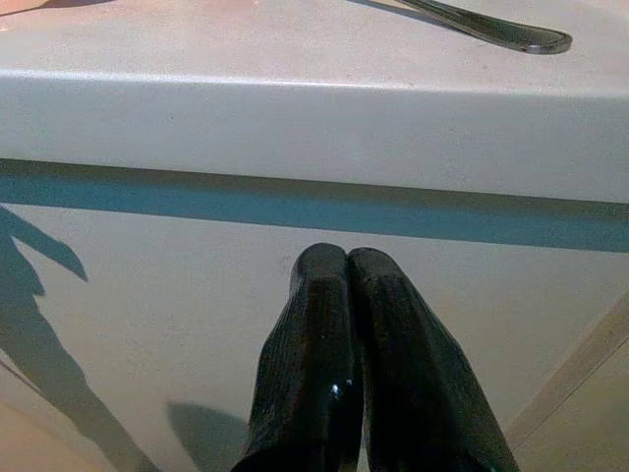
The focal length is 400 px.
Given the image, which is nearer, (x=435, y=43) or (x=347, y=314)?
(x=347, y=314)

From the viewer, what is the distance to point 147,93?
12.8 centimetres

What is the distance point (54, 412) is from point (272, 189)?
457mm

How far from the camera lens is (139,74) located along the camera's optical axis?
4.91 inches

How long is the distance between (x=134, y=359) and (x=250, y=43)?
26.1 cm

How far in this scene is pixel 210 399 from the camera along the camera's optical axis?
32.7 centimetres

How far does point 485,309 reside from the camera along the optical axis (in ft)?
0.611

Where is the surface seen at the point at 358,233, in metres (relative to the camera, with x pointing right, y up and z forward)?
(0.020, -0.002, 0.168)

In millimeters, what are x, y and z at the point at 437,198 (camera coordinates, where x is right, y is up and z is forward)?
(47, 12, 145)

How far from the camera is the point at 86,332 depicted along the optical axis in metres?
0.285

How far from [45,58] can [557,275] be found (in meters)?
0.210

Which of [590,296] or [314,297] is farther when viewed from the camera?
[590,296]

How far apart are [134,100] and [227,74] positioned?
3.5cm

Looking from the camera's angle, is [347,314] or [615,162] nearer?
[347,314]

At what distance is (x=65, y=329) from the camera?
28.8cm

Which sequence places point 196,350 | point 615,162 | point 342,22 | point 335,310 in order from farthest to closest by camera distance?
point 196,350 → point 342,22 → point 615,162 → point 335,310

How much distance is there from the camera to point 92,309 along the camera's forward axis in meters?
0.258

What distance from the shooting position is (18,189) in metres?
0.187

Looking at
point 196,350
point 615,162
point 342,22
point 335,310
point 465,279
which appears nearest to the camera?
point 335,310

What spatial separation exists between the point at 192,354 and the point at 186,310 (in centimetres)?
5.6

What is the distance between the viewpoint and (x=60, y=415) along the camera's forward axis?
0.451 m

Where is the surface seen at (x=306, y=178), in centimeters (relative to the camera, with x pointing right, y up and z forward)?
(-0.2, 1.9, 14.3)

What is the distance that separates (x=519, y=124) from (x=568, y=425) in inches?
8.80
